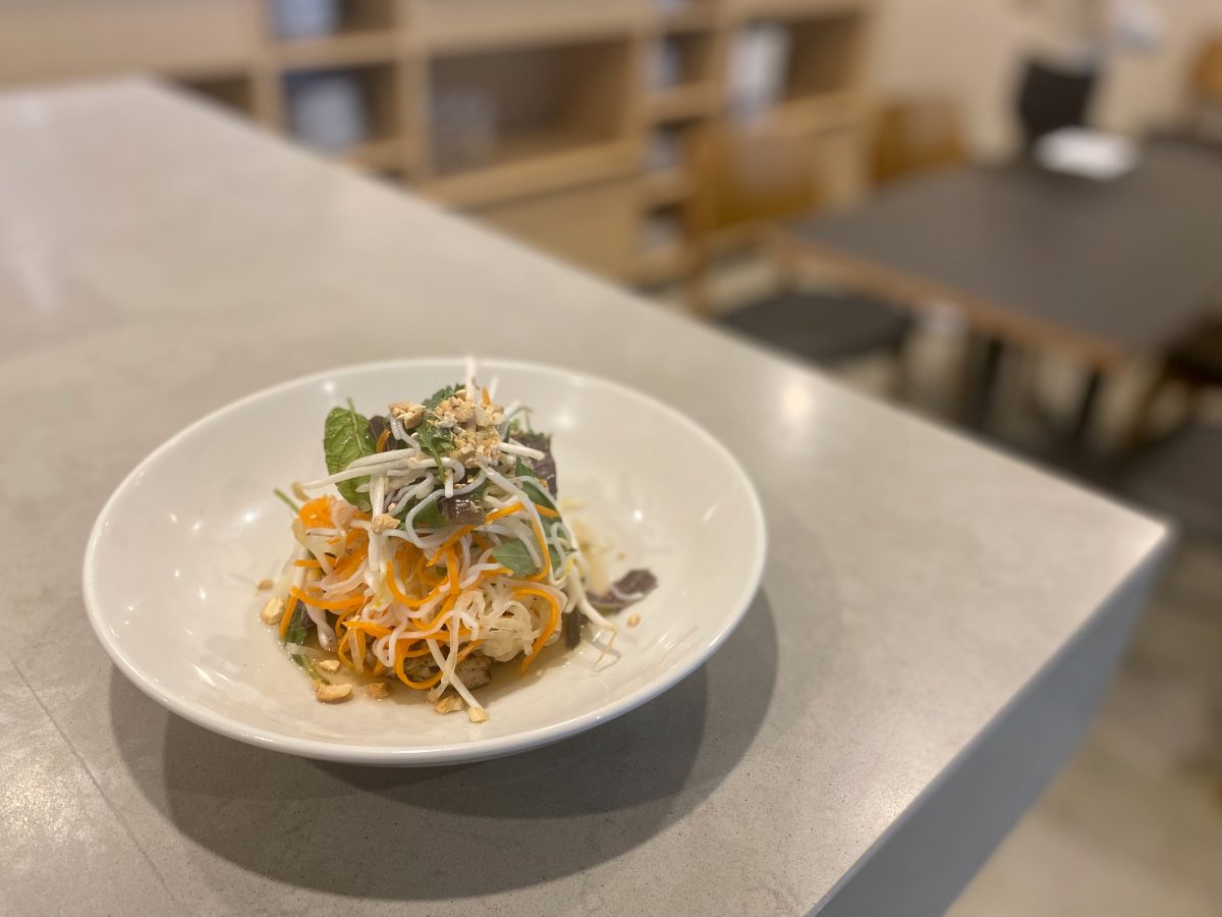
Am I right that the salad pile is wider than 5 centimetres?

Yes

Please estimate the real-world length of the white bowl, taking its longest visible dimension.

~25.0 centimetres

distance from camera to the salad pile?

~45.1 centimetres

